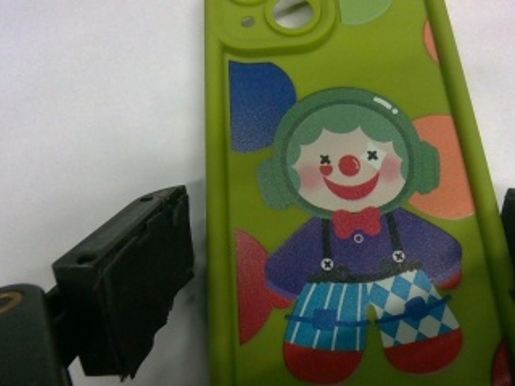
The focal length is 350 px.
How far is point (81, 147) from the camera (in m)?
0.108
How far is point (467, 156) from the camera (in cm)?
9.5
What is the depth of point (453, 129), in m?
0.098
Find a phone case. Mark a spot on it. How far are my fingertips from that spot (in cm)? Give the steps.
Where the fingertips would meet: at (340, 216), depth ≈ 11.4 cm
Phone case: at (361, 269), depth ≈ 8.8 cm
Ahead = object depth - fingertip depth = 8.8 - 11.4 = -2.6 cm
Right of the fingertips ≈ 0.3 cm
Down from the fingertips ≈ 1.2 cm
Total distance = sqrt(ahead^2 + right^2 + down^2) = sqrt((-2.6)^2 + 0.3^2 + 1.2^2) = 2.9 cm
